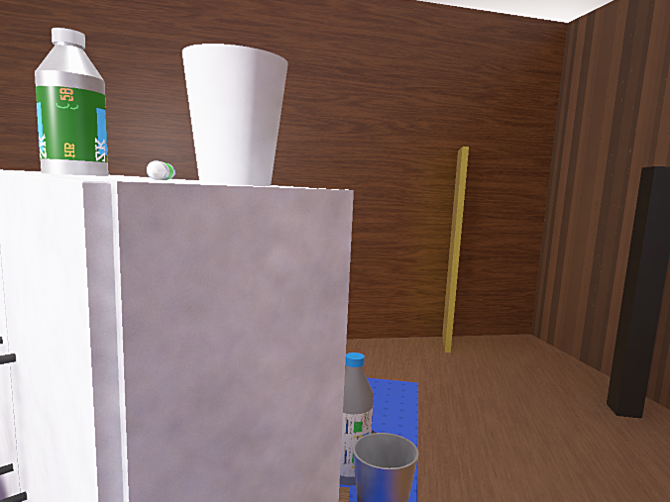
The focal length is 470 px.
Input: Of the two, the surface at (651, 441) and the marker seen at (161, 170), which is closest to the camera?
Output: the marker seen at (161, 170)
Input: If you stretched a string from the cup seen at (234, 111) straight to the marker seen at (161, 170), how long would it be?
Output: 9.1 cm
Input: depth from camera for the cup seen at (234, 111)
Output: 35.3 cm
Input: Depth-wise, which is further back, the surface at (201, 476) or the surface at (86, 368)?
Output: the surface at (201, 476)
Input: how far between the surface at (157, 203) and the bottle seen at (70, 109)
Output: 30.6 cm
